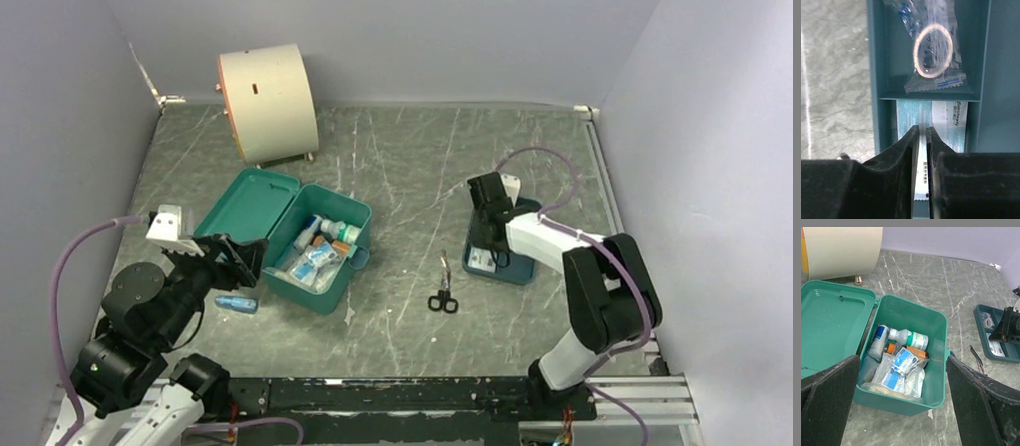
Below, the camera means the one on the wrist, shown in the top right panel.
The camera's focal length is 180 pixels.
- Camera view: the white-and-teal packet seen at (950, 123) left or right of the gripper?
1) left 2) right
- 2
